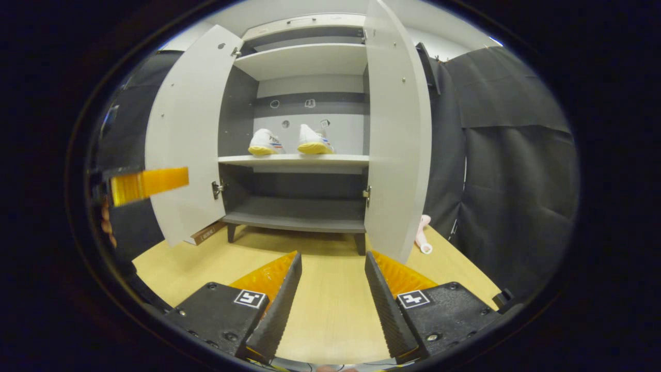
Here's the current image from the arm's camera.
### How far off is point 223,125 from whoever took this picture?
1) 14.0 centimetres
2) 24.6 centimetres
3) 43.2 centimetres
3

### Need depth of point 353,106 from the camera.
1) 41.1 centimetres
2) 61.1 centimetres
3) 27.7 centimetres
4) 90.8 centimetres
2

### Looking at this photo, what's the depth of point 238,232?
1) 27.2 centimetres
2) 56.6 centimetres
2

### Of point 277,288 and point 340,214, which sits deeper in the scene?
1) point 277,288
2) point 340,214
2

